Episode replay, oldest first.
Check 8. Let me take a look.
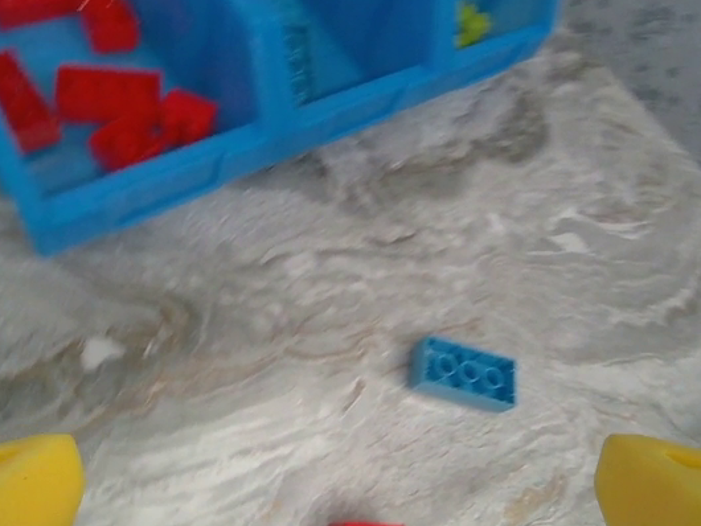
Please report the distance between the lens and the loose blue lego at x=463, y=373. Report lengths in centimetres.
32.2 centimeters

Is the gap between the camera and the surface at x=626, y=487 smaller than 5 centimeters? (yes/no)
no

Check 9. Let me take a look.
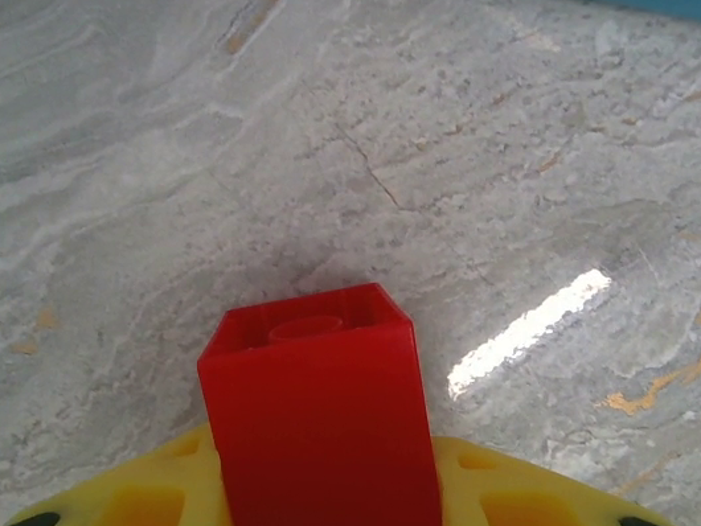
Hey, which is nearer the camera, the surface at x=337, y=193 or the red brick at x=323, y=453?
the red brick at x=323, y=453

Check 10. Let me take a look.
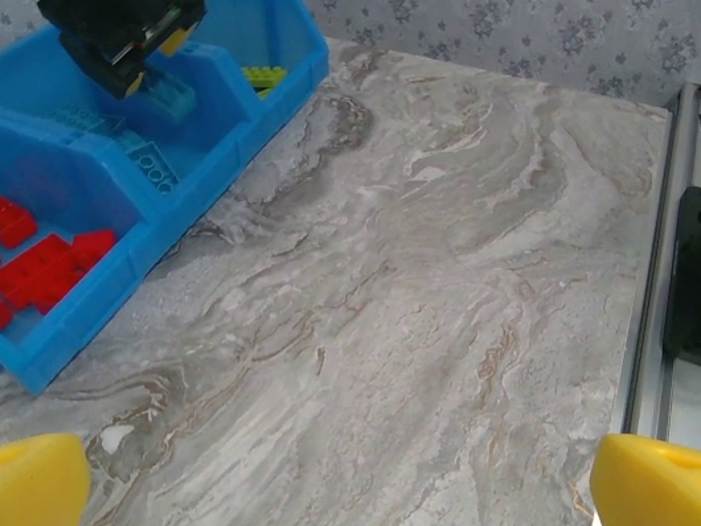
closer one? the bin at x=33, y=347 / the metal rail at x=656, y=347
the bin

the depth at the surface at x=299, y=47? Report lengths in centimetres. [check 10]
59.1 centimeters

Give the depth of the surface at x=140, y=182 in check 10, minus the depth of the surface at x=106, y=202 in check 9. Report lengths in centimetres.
28.8 centimeters

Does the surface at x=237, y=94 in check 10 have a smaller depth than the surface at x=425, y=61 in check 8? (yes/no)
no

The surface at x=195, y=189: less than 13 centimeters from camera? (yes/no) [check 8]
no

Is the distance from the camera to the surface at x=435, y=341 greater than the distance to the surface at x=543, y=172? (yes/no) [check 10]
no

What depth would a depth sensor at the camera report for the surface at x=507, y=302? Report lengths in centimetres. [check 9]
11.1 centimeters

